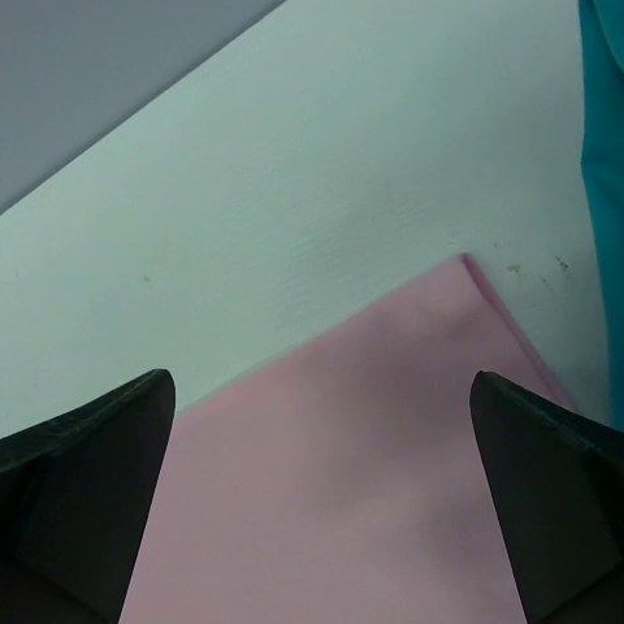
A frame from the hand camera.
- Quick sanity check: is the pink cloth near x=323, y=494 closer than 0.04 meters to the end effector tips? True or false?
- false
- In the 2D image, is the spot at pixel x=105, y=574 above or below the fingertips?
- below
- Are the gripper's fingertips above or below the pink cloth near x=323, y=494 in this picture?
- above
